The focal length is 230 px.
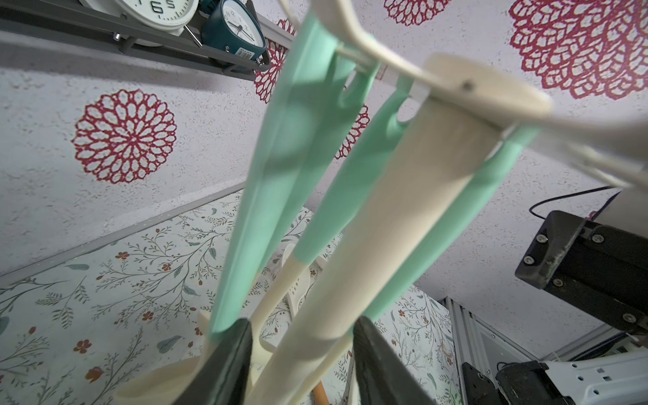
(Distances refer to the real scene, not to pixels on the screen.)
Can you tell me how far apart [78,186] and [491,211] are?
89.1 cm

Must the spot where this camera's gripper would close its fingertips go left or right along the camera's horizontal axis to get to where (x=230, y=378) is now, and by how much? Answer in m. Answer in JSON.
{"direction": "left", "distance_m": 0.021}

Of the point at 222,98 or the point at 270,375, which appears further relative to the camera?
the point at 222,98

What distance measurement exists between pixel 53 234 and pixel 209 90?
0.357 metres

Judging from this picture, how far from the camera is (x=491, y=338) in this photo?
0.652 meters

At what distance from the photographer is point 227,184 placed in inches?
27.66

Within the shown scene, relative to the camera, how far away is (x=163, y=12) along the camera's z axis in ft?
0.742

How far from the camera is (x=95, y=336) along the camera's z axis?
1.014 ft

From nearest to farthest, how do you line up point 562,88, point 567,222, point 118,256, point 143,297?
point 567,222 → point 143,297 → point 118,256 → point 562,88

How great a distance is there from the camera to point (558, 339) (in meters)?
0.624

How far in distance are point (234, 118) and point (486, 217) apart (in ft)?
2.352

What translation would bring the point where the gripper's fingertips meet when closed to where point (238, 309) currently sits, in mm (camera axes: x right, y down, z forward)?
(-30, -7, 1)

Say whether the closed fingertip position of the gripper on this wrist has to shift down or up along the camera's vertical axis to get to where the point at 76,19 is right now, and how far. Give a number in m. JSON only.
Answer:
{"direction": "up", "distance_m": 0.191}

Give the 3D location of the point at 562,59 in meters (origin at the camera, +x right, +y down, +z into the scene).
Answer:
(0.530, -0.274, 0.470)

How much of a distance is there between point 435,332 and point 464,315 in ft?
0.601

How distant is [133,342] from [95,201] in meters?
0.237

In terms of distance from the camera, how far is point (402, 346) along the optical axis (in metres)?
0.498

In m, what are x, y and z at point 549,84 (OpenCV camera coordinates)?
(0.522, -0.234, 0.489)

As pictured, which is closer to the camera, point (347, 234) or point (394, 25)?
point (347, 234)

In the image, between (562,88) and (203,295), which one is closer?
(203,295)

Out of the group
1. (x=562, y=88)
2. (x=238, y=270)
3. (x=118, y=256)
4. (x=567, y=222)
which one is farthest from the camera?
(x=562, y=88)

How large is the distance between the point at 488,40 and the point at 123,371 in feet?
2.869

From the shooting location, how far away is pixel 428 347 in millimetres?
526

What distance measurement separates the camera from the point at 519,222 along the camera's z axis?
1.915 feet

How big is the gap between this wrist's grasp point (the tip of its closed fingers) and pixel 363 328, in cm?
2.5

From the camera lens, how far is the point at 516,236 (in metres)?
0.594

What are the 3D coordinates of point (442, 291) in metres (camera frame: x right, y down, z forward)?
(0.433, 0.273, 0.726)
